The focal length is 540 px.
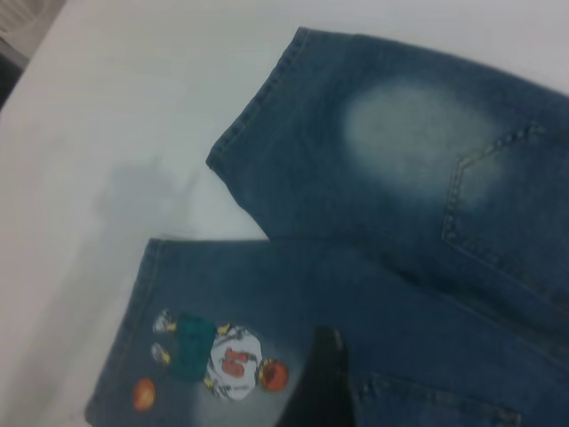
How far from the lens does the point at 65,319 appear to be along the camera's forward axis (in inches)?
23.21

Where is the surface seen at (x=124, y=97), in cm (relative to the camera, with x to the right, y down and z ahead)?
(-19.4, -15.1, 68.0)

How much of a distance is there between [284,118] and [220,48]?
131mm

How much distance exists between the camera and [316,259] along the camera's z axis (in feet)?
1.583

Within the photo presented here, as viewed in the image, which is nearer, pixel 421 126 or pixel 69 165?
pixel 421 126

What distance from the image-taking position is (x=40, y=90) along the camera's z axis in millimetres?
771

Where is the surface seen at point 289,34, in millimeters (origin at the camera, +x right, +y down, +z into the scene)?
(12, -209, 618)

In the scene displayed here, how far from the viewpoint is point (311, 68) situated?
0.593 meters

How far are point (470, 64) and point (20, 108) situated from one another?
61.3 centimetres

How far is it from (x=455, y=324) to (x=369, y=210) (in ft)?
0.428

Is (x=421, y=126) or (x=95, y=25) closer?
(x=421, y=126)

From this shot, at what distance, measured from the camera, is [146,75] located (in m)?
0.677

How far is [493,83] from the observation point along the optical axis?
0.486 meters

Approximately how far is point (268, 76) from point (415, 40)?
0.162 m

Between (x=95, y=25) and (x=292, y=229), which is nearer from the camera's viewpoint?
(x=292, y=229)

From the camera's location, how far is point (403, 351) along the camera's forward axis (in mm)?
409

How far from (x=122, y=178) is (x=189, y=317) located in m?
0.204

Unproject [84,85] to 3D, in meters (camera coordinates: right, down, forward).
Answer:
(-0.260, -0.176, 0.727)

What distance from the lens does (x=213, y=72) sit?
24.72 inches

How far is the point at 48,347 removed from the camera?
586 mm

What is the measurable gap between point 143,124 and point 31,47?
390mm
